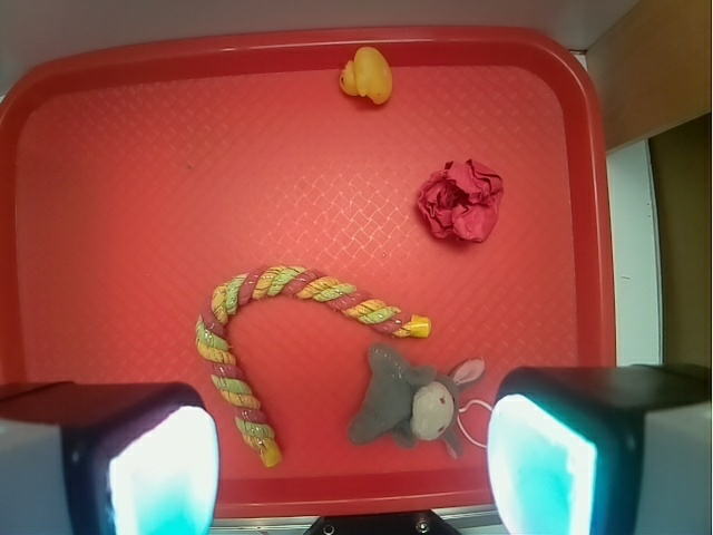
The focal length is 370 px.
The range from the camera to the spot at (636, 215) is 22.4cm.
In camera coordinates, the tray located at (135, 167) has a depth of 21.6cm.
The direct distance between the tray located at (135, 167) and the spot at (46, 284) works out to 9.2cm.
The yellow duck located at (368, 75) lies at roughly 20.3cm from the camera.
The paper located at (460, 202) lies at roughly 20.4cm from the camera.
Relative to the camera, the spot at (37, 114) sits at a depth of 21.4cm.
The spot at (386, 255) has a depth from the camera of 21.8cm.
